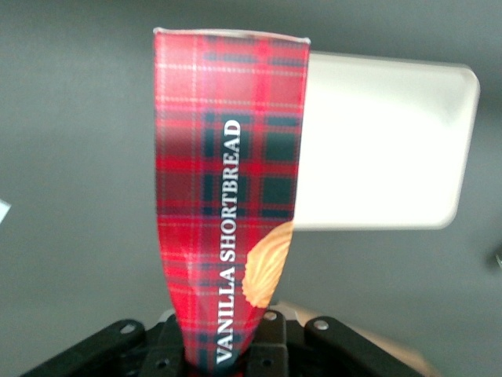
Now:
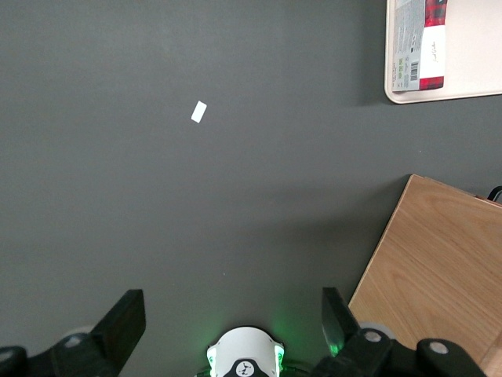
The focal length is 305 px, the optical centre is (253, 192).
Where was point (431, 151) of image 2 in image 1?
[300, 279]
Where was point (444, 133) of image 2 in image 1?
[314, 261]
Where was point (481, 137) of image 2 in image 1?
[353, 267]
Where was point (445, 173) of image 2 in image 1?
[315, 304]
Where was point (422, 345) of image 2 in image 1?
on the gripper
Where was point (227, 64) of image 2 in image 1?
[39, 161]
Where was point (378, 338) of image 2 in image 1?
on the gripper
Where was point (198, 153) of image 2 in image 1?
out of view
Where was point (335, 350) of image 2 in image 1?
on the gripper
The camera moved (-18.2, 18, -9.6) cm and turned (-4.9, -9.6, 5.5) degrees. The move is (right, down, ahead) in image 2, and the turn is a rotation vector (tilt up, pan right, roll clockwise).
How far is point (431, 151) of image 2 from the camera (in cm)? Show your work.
Same point in image 1: (300, 279)
Lens distortion: small
With the camera's turn undone = (300, 279) rotated by (4.9, 9.6, -5.5) degrees = (360, 247)
Disparity in y = 247 - 151 = 96 px
Pixels from centre = 247 - 192 = 55 px
Depth = (focal length · move down - pixels from centre · move ahead) / disparity = (305 · 18 - 55 · (-9.6)) / 96 = (5490 - (-528)) / 96 = 6018 / 96 = 62.7 cm
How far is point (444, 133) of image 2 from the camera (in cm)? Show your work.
Same point in image 1: (314, 261)
Lens distortion: small
With the camera's turn undone = (314, 261) rotated by (4.9, 9.6, -5.5) degrees = (374, 228)
Disparity in y = 228 - 133 = 95 px
Pixels from centre = 228 - 192 = 36 px
Depth = (focal length · move down - pixels from centre · move ahead) / disparity = (305 · 18 - 36 · (-9.6)) / 95 = (5490 - (-345.6)) / 95 = 5835.6 / 95 = 61.4 cm
